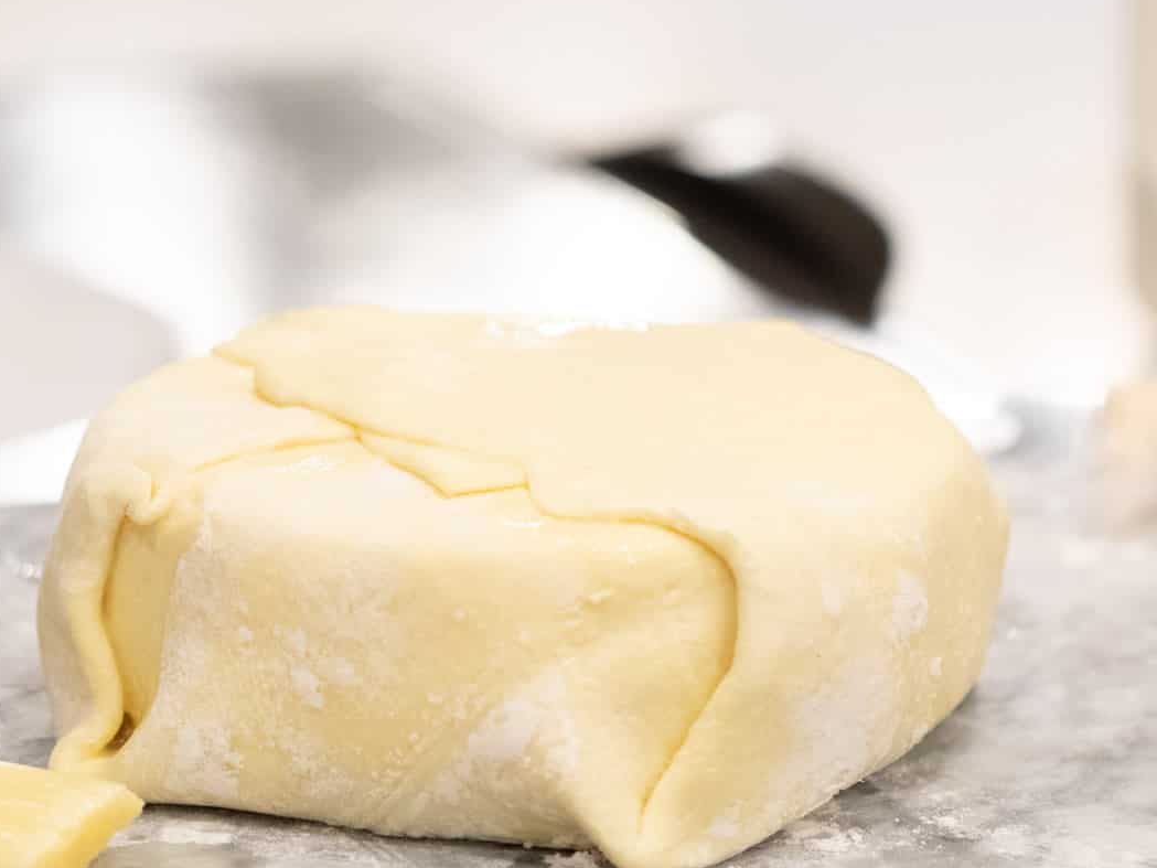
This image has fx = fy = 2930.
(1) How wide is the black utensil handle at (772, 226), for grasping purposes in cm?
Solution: Probably around 3.0 cm.
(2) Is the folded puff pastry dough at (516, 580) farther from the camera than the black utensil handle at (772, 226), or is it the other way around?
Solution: That would be the black utensil handle.
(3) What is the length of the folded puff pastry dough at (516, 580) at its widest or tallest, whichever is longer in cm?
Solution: I'd guess 12.8 cm.
